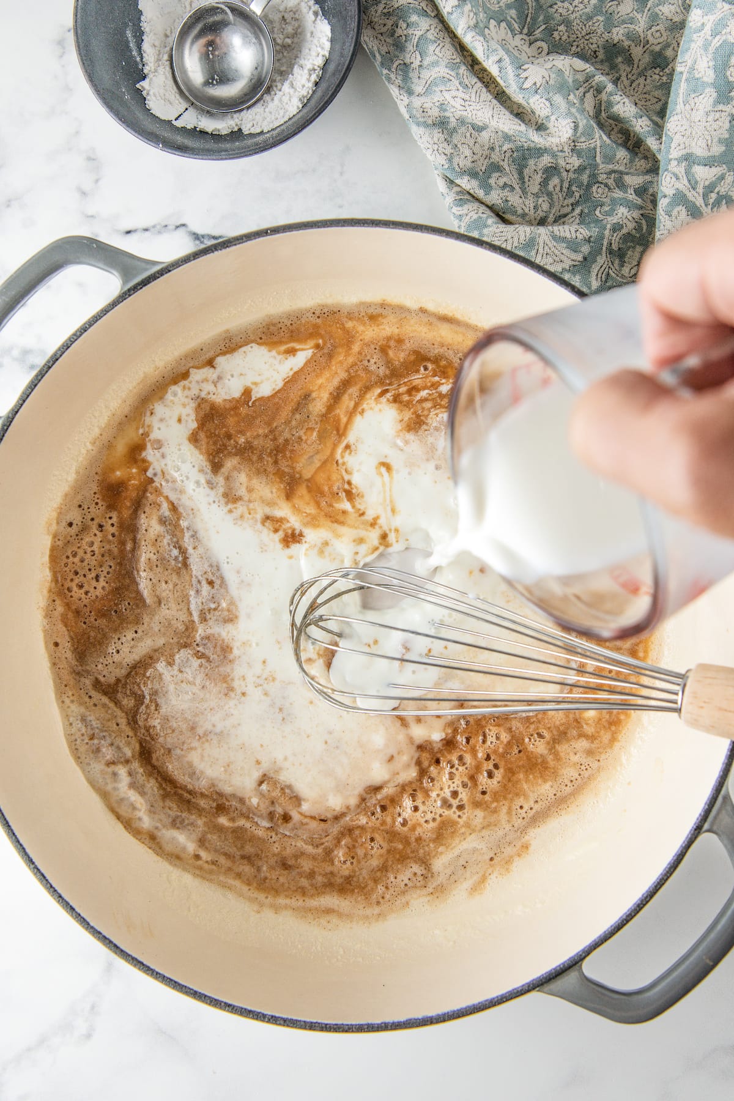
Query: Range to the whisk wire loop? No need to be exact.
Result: 0.39 m
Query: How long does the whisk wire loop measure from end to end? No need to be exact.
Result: 0.14 m
